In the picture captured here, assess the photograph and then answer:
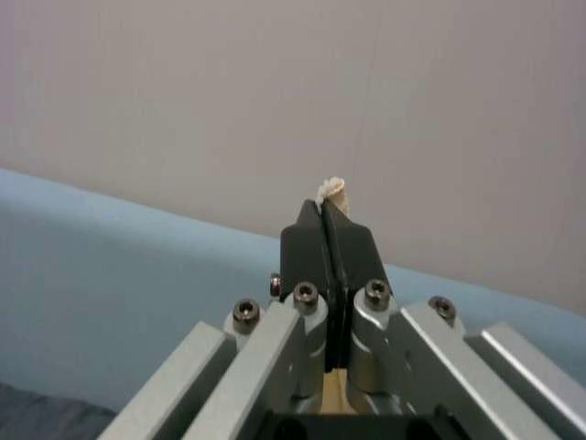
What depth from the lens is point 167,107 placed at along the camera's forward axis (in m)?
0.732

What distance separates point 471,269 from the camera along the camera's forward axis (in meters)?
0.777

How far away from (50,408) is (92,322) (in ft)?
0.596

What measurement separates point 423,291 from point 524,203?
1.073 ft

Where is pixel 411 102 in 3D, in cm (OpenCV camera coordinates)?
(28.7, -21.2, 70.2)

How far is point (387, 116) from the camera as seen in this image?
71.4 centimetres

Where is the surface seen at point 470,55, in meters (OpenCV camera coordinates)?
(0.413, -0.286, 0.677)

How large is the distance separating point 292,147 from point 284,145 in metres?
0.021

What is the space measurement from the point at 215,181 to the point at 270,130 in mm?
175

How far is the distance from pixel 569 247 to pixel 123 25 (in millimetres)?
1146

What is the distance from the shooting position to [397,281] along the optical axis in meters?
0.674

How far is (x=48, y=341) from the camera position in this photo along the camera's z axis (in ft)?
2.366

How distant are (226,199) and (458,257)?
0.617 meters

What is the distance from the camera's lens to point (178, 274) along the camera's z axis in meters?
0.660

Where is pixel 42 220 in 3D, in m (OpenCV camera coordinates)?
(-0.555, -0.002, 0.660)

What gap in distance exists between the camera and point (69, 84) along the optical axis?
0.726 metres

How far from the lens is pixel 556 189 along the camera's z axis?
709mm

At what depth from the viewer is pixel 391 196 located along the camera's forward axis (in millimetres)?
755
